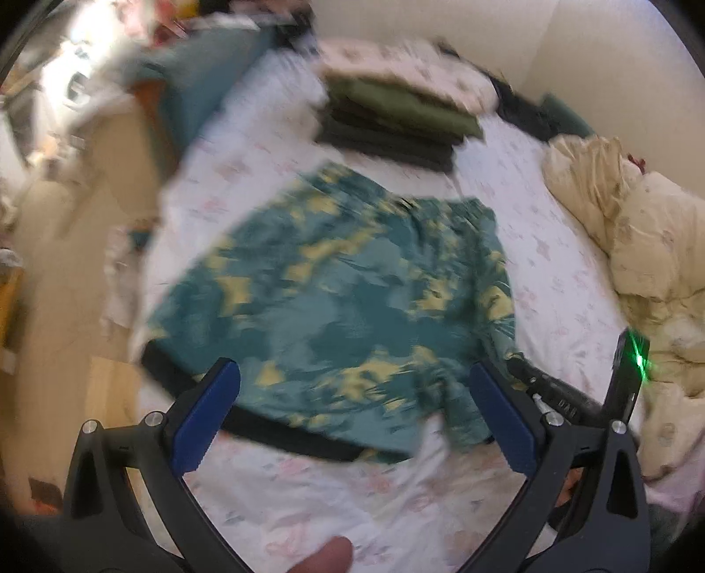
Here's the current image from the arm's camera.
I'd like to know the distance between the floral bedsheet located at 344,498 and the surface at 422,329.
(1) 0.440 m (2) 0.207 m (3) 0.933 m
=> (2) 0.207 m
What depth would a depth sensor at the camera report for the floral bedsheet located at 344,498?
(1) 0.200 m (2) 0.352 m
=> (1) 0.200 m
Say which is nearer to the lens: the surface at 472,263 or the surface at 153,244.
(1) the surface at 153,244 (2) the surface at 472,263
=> (1) the surface at 153,244
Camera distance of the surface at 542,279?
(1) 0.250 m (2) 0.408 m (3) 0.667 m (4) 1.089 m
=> (2) 0.408 m
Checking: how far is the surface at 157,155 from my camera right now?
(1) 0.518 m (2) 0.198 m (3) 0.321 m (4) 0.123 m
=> (3) 0.321 m
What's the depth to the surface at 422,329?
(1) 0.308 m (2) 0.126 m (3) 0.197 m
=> (1) 0.308 m
